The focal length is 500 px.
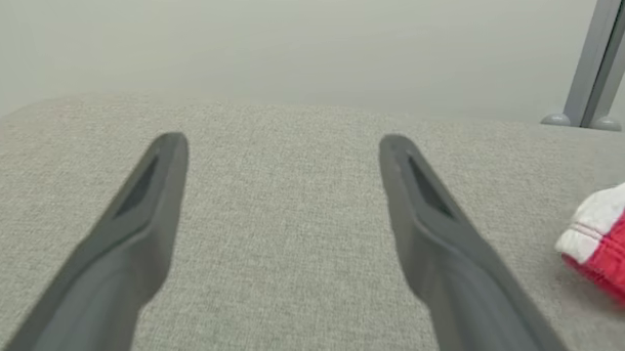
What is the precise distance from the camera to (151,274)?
0.277ft

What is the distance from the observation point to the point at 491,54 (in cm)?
68.6

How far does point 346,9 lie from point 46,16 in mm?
474

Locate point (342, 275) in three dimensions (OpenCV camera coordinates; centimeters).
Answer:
(1.6, 5.2, 27.4)

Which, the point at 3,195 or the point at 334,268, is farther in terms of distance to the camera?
the point at 3,195

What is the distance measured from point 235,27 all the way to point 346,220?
49.3 cm

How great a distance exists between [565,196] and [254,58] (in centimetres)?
51.4

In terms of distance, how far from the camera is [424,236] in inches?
3.21

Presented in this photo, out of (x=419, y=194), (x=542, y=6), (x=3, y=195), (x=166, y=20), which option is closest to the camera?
(x=419, y=194)

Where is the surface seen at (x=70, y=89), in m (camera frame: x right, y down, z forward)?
(-0.406, -0.144, 0.823)

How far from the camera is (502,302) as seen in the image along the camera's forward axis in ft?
0.231

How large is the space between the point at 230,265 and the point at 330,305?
59mm

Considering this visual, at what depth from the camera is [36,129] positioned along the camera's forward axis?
16.56 inches

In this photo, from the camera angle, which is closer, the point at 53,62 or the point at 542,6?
the point at 542,6

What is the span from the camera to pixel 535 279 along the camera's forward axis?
0.271 meters

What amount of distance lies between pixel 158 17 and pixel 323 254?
57.3 centimetres

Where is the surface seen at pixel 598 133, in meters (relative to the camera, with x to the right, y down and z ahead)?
(0.244, -0.036, 0.429)

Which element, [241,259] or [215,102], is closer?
[241,259]

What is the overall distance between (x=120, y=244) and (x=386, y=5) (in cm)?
65.1

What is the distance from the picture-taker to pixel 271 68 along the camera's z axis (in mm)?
747

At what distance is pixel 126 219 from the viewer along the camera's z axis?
3.24 inches

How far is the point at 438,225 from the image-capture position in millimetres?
82

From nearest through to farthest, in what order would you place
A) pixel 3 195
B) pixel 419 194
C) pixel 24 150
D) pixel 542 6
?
1. pixel 419 194
2. pixel 3 195
3. pixel 24 150
4. pixel 542 6
